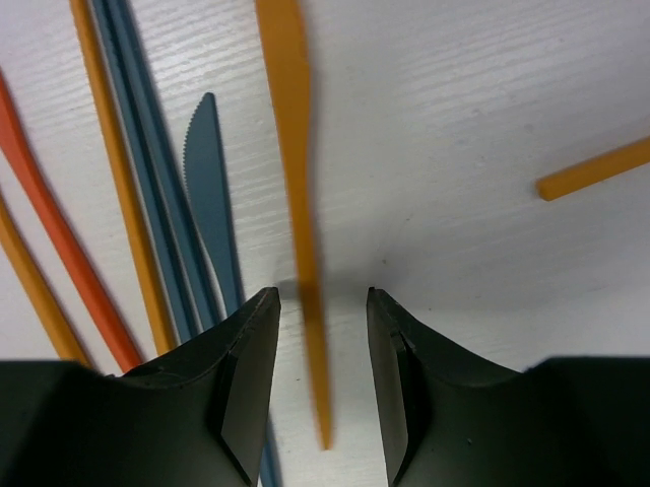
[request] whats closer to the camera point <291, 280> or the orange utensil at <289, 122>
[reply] orange utensil at <289, 122>
